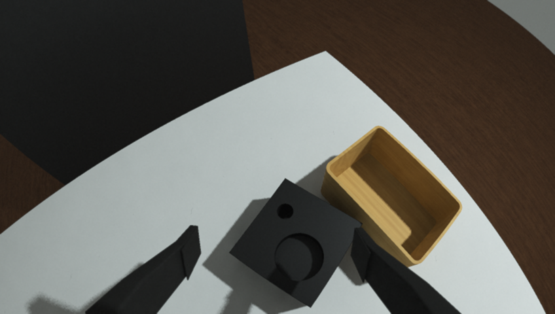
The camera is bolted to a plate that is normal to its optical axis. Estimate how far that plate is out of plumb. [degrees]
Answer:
59
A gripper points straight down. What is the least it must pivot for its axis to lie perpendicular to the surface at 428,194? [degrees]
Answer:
90
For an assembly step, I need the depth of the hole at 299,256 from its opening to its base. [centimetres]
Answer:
1
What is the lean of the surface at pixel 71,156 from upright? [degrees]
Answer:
0
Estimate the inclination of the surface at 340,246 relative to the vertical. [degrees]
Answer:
90
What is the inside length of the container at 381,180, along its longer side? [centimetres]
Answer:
10
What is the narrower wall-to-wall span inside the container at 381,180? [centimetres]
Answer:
7
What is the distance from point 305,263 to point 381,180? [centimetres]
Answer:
11
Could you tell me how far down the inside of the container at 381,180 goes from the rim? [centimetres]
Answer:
4
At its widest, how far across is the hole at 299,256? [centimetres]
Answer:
4
